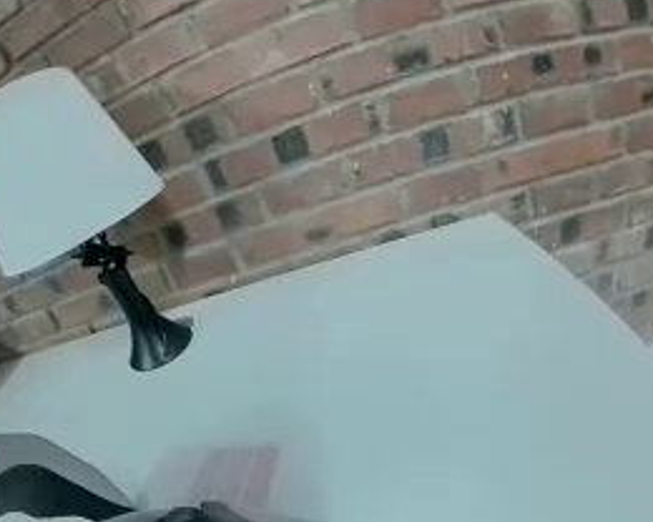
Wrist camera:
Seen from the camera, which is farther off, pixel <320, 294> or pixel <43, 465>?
pixel <320, 294>
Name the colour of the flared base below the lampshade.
The flared base is black.
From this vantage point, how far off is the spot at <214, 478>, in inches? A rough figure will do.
approximately 11in
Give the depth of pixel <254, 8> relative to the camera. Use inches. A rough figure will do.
approximately 16in
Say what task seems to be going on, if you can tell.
Unclear, no task is evident
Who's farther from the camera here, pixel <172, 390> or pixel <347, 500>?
pixel <172, 390>
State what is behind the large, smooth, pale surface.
A brick wall
